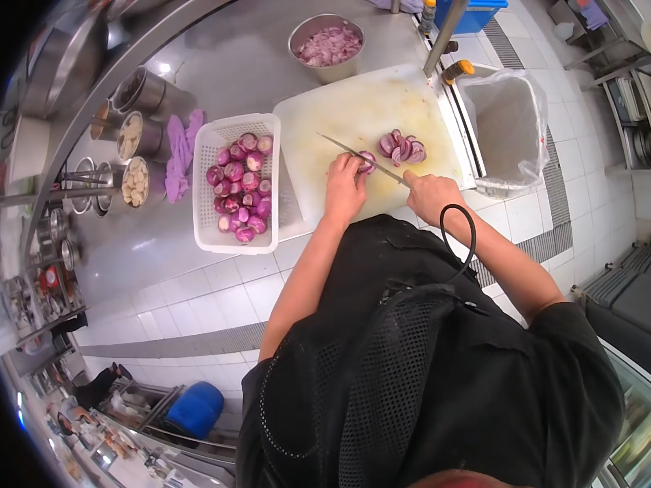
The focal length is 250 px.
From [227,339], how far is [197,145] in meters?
1.603

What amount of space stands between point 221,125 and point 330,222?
35.8cm

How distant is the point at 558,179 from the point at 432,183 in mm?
1574

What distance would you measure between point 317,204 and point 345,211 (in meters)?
0.120

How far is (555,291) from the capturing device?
0.265 metres

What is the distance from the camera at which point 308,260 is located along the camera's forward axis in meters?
0.445

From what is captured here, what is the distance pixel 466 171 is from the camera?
522mm

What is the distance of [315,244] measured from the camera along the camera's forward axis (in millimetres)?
460

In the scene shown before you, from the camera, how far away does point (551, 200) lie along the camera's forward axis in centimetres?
112.1

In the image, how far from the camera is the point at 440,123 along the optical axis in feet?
1.602

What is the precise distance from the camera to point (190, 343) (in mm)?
1785

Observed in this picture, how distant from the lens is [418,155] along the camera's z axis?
50.7cm

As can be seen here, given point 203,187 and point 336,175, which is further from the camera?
point 203,187

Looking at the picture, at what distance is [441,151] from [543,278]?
0.357 metres

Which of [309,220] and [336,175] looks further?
[309,220]

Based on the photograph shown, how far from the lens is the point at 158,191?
0.654 metres

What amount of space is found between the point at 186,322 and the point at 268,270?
0.952 m

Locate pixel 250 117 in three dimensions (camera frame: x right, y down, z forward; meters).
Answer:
(-0.178, -0.280, 0.496)

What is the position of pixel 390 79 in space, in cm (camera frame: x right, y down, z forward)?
(14.1, -39.3, 48.6)

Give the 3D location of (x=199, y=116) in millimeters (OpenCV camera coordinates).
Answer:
(-383, -363, 595)
